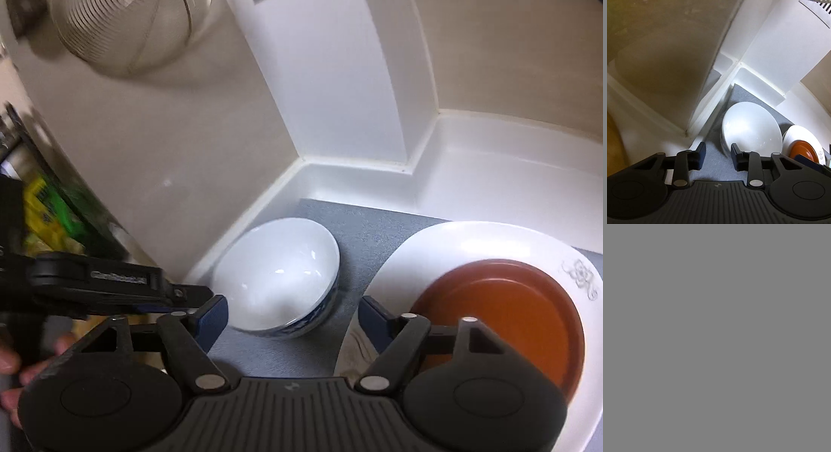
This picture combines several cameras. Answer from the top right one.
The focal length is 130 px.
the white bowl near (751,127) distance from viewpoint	9 inches.
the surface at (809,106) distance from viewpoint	17 inches.
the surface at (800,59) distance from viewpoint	9 inches.
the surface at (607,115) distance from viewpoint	7 inches.
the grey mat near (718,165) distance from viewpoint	8 inches.
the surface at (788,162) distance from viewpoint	3 inches.
